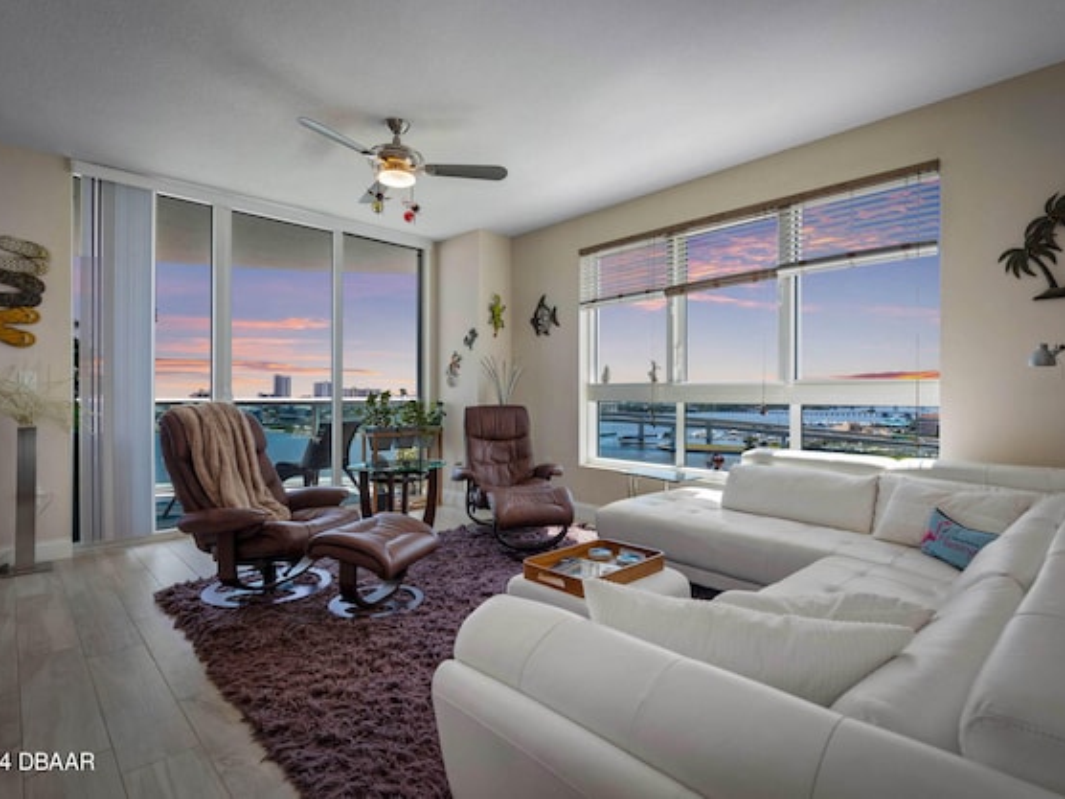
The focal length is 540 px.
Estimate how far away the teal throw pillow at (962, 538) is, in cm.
226.0
